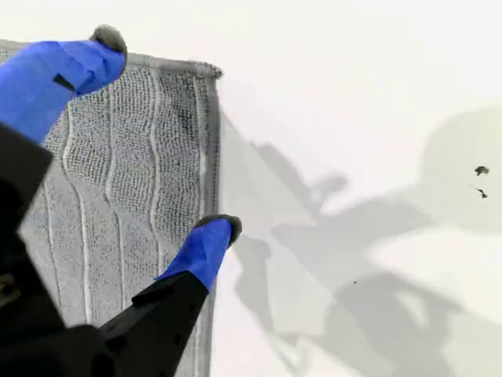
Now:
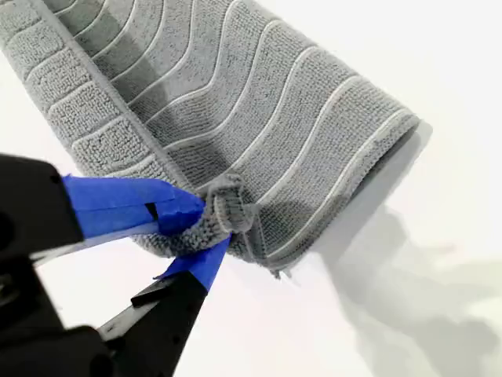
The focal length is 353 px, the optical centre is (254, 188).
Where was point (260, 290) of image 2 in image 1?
out of view
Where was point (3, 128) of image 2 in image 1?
out of view
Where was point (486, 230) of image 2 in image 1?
out of view
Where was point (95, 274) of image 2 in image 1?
out of view
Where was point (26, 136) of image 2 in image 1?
out of view
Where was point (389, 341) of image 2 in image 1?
out of view
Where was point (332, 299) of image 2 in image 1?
out of view
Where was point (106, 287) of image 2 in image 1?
out of view
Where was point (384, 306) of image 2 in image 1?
out of view
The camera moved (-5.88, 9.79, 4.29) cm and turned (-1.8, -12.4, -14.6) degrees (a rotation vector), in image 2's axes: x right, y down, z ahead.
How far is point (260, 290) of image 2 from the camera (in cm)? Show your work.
Same point in image 1: out of view, so can't triangulate
Estimated depth ≈ 23.1 cm
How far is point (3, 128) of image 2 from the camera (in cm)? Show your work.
Same point in image 1: out of view, so can't triangulate
Estimated depth ≈ 38.8 cm
